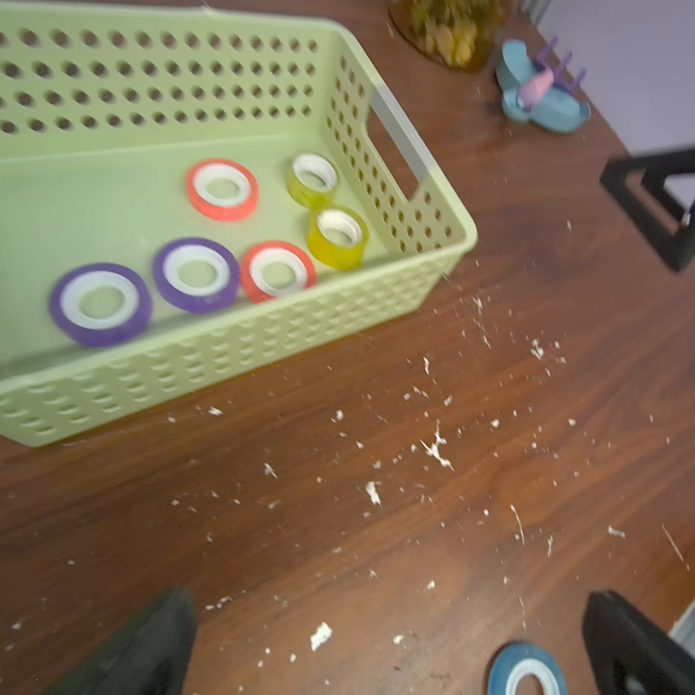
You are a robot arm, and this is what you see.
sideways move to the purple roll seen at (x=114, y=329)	17.1 cm to the left.
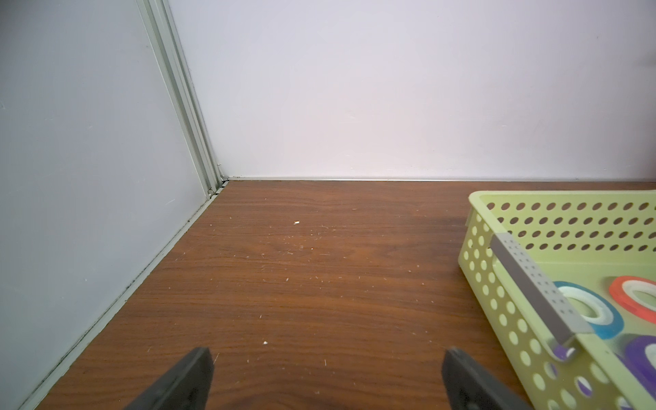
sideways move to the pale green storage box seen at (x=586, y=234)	28.9 cm to the right.
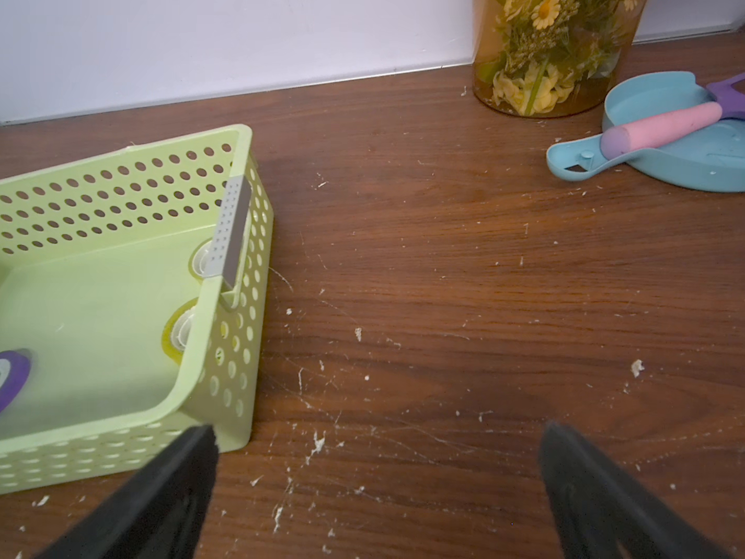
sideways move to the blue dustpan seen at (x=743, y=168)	26.3 cm to the right.
